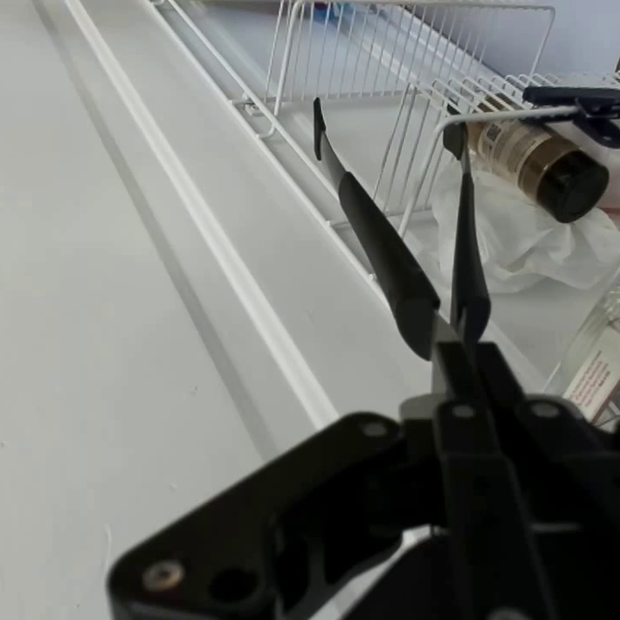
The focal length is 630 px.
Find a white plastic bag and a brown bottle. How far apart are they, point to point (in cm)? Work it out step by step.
White plastic bag: pixel (534, 248), depth ≈ 43.4 cm
Brown bottle: pixel (534, 158), depth ≈ 41.5 cm
Gap in the image plane ≈ 5.8 cm
Depth gap = 43.4 − 41.5 = 1.9 cm
Distance = √(gap in the image plane² + depth gap²) = √(5.8² + 1.9²) = 6.1 cm
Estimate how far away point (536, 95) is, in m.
0.409
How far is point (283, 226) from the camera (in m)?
0.464
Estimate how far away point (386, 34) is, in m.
0.795
